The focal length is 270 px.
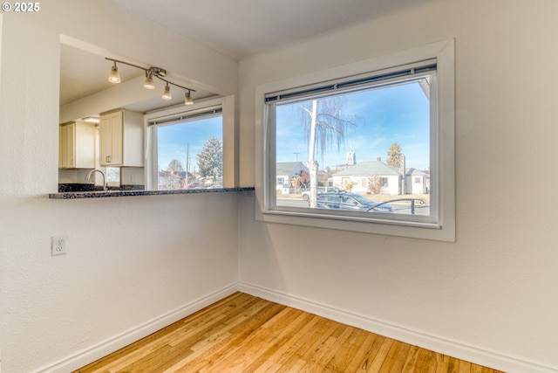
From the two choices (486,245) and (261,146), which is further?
(261,146)

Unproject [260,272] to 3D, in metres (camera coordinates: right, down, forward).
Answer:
(-0.18, 0.84, 2.67)

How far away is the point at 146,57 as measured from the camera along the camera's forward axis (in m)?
1.99

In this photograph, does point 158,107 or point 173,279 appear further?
point 158,107

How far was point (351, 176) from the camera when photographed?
7.34 ft

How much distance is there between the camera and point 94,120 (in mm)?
4242

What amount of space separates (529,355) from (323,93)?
7.18ft

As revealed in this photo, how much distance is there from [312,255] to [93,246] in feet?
5.30

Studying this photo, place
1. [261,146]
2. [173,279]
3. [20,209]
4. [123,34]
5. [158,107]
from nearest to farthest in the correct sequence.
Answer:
[20,209] < [123,34] < [173,279] < [261,146] < [158,107]

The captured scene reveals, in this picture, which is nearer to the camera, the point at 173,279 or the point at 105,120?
the point at 173,279

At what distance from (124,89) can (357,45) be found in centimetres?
282

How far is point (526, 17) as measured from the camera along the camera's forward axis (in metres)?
1.56

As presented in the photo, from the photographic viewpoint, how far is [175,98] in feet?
11.1

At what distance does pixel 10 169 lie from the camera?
1.41 m

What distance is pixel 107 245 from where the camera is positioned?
1800mm

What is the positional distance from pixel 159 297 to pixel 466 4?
293 cm

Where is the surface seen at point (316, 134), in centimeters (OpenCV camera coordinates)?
(34, -47, 241)

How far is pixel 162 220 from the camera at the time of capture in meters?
2.13

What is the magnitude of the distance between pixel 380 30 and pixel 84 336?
2880mm

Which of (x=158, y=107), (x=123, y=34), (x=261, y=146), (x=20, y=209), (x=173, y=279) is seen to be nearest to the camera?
(x=20, y=209)

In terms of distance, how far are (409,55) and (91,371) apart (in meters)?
2.88

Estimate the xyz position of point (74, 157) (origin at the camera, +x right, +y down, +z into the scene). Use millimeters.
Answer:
(-3124, -440, 4145)

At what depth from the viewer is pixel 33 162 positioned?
58.8 inches
